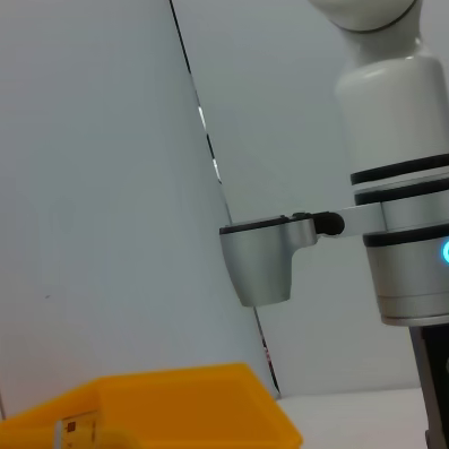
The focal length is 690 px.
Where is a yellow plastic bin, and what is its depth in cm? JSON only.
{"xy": [212, 415], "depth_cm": 57.5}
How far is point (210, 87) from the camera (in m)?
0.907
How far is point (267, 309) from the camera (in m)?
0.896
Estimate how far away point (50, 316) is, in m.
0.662
